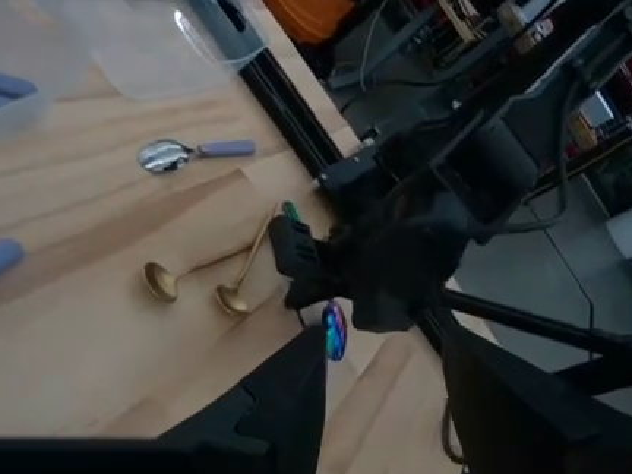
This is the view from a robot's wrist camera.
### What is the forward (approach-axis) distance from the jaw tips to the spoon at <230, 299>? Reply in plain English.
About 31.8 cm along the axis.

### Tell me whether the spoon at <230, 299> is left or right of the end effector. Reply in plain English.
I'd say left.

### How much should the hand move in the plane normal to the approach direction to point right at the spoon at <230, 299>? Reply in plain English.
Shift 12.4 cm left and 12.7 cm down.

